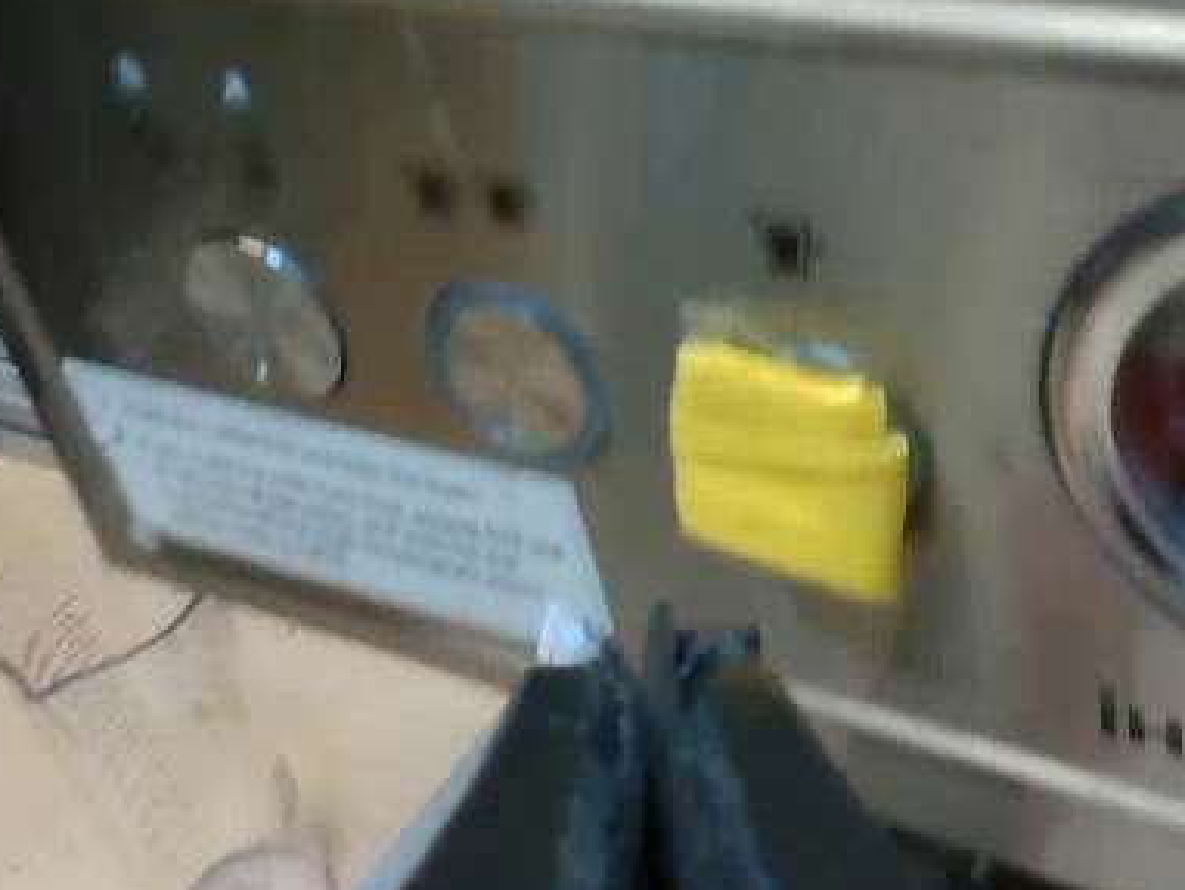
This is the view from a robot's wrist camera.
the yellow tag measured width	21 millimetres
